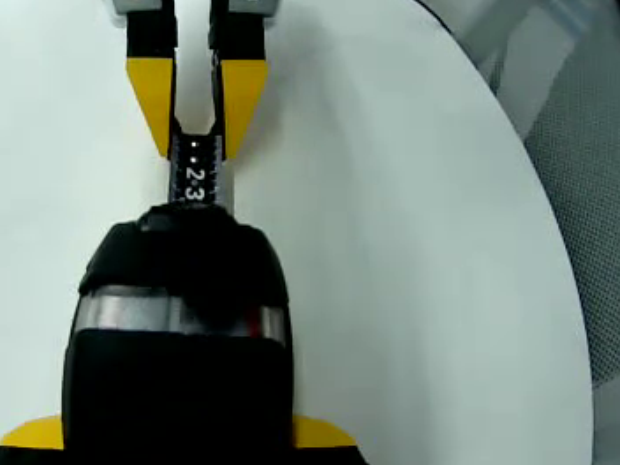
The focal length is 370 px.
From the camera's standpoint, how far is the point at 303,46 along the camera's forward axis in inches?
10.87

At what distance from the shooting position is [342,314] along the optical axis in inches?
6.49

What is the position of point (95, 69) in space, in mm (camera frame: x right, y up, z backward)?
(-139, 118, -212)

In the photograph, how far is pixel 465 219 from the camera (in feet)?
0.722

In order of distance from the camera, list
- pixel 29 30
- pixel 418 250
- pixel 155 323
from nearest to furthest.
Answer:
pixel 155 323
pixel 418 250
pixel 29 30

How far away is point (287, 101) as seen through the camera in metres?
0.231

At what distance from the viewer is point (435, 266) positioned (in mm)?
194

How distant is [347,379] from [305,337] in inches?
1.02

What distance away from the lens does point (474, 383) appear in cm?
16.7

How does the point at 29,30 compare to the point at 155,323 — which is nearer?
the point at 155,323

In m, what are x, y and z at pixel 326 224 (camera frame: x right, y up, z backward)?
(0.008, 0.004, -0.188)

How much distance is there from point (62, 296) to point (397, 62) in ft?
1.001

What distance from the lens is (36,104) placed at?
18.4cm

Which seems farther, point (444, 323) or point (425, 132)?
point (425, 132)

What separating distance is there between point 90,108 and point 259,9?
4.73 inches

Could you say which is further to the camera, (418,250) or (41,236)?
(418,250)

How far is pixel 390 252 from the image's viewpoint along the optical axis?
0.190 metres

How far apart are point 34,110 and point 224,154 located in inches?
5.27

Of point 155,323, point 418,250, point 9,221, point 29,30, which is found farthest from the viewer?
point 29,30

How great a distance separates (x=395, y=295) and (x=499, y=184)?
140 mm

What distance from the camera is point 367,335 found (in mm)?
163

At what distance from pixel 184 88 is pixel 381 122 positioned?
0.130 metres

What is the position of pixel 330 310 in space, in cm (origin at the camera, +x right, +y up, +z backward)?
(1.0, -3.4, -16.4)
